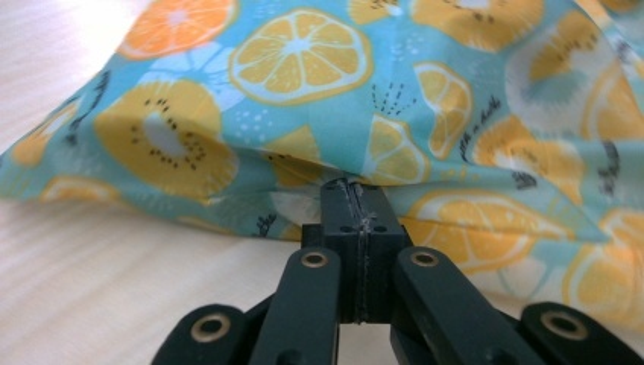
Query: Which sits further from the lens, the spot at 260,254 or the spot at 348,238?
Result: spot at 260,254
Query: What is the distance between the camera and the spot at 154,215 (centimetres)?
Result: 13.5
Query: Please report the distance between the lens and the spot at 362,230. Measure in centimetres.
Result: 8.1
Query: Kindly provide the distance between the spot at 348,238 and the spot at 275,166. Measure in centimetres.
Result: 4.1
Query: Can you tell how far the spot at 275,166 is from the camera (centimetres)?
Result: 10.8
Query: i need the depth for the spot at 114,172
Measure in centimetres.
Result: 12.1
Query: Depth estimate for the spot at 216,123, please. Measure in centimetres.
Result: 12.0
